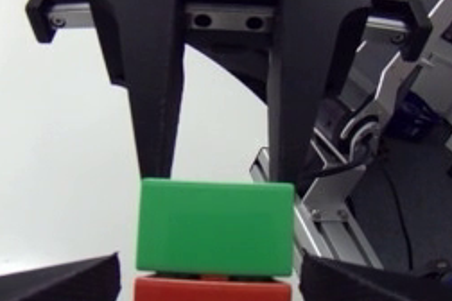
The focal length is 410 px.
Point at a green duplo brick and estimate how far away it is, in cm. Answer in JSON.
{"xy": [216, 226], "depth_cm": 8.1}
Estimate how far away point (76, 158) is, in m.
0.412
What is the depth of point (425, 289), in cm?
6.8
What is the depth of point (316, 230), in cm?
39.1
